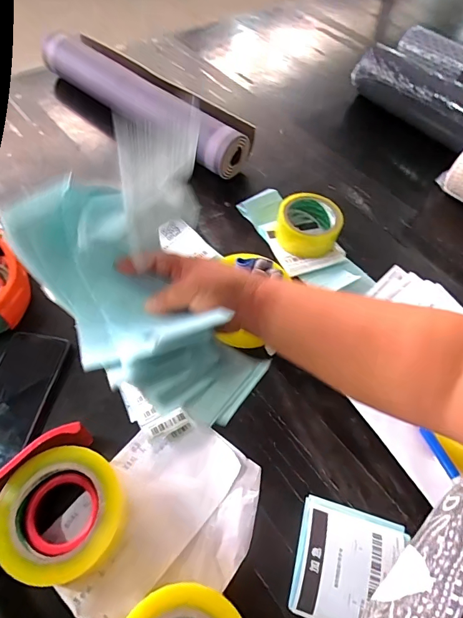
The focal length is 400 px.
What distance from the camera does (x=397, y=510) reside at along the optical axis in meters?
0.428

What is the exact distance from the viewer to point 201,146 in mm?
689

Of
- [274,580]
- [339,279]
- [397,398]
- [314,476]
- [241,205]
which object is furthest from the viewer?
[241,205]

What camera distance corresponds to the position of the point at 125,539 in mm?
404

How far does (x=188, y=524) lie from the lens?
0.413 m

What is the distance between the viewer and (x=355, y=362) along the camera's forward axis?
349mm

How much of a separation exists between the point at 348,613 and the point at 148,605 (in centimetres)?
18.2

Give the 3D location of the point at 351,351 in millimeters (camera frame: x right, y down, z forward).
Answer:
(106, 38, 349)

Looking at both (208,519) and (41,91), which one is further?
(41,91)

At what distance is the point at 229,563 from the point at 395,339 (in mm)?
271

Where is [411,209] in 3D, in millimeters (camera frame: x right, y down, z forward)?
(316, -175, 694)

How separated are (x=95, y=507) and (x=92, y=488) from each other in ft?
0.063

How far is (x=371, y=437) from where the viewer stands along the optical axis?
1.535 feet

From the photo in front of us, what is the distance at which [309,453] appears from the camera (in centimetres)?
45.9

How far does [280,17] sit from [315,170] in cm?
67.0

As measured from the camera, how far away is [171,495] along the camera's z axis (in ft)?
1.406

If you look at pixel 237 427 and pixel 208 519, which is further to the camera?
pixel 237 427

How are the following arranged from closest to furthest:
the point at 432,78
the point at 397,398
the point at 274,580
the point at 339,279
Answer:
the point at 397,398
the point at 274,580
the point at 339,279
the point at 432,78

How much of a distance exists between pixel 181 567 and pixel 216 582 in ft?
0.122

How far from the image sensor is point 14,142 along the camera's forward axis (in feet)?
2.387

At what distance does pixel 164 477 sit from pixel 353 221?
0.488 metres

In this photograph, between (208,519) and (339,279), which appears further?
(339,279)

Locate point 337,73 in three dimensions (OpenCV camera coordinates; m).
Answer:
(0.245, -0.541, 0.910)
